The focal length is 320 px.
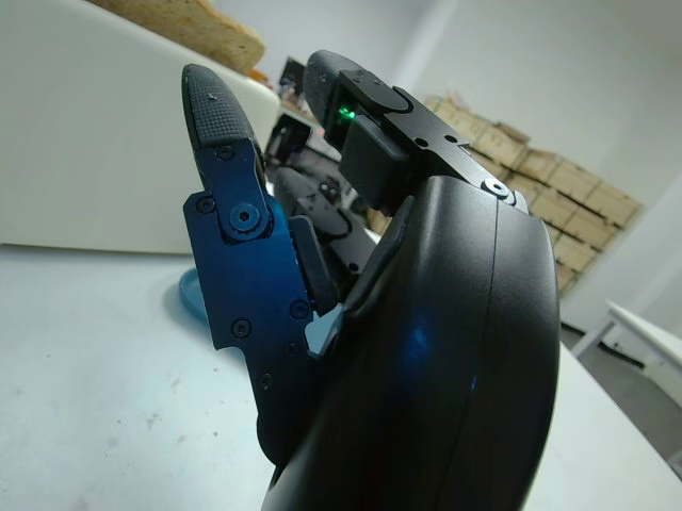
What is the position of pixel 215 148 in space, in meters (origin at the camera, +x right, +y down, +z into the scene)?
(-0.028, -0.025, 0.080)

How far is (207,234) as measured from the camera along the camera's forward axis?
76 millimetres

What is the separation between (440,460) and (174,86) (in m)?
0.313

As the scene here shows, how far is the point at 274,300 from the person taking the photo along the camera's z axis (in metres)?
0.074

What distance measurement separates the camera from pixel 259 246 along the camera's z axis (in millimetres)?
76

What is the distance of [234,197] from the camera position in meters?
0.077

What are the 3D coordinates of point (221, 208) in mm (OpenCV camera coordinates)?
(-26, -10, 77)

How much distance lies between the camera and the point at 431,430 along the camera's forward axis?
5.1 centimetres

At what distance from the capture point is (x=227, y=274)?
0.075 m

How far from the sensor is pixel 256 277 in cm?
7.5

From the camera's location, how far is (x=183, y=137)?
294 millimetres

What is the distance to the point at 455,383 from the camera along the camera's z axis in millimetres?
53

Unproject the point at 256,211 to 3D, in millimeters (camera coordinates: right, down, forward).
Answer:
(-18, -9, 76)
